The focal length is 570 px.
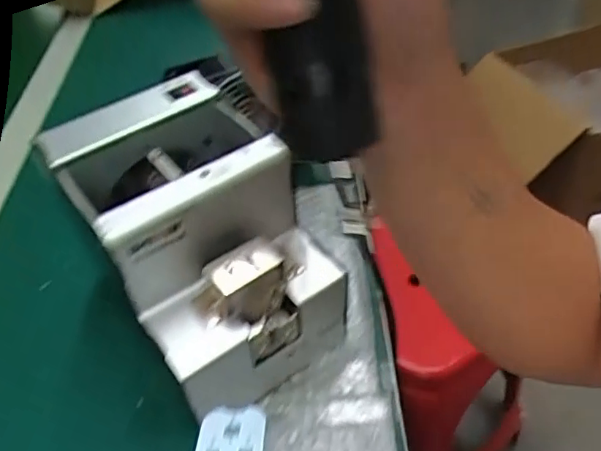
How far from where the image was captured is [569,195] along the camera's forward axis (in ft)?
3.68

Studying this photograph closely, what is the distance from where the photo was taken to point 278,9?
0.535ft

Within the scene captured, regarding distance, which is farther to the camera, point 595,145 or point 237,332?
point 595,145

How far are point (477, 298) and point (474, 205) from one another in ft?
0.23

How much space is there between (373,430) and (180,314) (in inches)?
5.79

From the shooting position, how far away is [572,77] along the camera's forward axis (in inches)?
55.89

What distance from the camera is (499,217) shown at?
0.26m

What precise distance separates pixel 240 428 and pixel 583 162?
1.04 meters

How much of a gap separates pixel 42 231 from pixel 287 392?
23.8 centimetres

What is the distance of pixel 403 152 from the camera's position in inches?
8.64

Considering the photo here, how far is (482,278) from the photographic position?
11.27 inches

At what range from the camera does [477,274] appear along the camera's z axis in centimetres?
28.4

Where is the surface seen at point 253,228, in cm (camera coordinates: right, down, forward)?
(-3.2, 0.2, 38.3)

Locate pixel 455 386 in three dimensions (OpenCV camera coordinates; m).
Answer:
(0.197, 0.205, 0.723)

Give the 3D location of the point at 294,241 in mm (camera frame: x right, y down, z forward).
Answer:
(-4, 11, 377)

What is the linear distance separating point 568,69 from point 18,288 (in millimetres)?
1371

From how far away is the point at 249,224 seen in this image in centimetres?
38.0

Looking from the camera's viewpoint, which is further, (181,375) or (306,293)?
(306,293)

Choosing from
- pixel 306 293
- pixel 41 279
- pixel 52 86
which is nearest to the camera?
pixel 306 293

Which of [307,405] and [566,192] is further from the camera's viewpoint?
[566,192]

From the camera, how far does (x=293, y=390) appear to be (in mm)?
394

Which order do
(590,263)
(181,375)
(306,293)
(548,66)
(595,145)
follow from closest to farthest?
(590,263), (181,375), (306,293), (595,145), (548,66)

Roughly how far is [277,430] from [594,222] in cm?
23.4
